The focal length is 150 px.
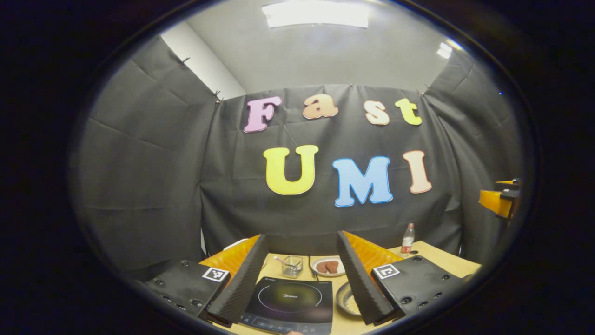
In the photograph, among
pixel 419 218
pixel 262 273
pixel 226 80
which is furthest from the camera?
pixel 226 80

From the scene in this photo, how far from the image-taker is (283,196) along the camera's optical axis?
2.849ft

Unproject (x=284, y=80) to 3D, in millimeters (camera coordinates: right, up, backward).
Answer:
(-237, 1836, -2226)

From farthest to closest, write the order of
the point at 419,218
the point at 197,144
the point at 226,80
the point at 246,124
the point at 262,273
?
the point at 226,80
the point at 246,124
the point at 197,144
the point at 419,218
the point at 262,273

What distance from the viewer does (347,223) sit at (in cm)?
77.1

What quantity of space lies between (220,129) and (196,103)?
35.0cm

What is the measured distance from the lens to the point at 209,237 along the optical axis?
33.81 inches

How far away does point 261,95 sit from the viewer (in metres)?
1.161

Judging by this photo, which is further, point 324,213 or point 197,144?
point 197,144

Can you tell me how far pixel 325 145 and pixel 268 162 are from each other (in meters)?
0.381

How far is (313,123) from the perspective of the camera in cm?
98.1

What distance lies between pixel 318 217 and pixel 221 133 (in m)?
0.996

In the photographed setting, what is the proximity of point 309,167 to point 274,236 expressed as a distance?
0.526 meters

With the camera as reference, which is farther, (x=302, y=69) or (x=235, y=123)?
(x=302, y=69)

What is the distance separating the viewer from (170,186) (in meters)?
0.626

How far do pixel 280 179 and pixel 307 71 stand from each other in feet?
7.387

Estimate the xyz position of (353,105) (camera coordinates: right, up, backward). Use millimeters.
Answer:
(431, 558, -976)

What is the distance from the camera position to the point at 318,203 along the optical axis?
0.830 meters

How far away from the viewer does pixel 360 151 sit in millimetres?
866

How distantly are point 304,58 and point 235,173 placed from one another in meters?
2.222

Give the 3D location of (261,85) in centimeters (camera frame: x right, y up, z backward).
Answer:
(-67.7, 182.3, -236.4)

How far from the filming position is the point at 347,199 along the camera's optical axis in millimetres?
805

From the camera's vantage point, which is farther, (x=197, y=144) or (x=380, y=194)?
(x=197, y=144)
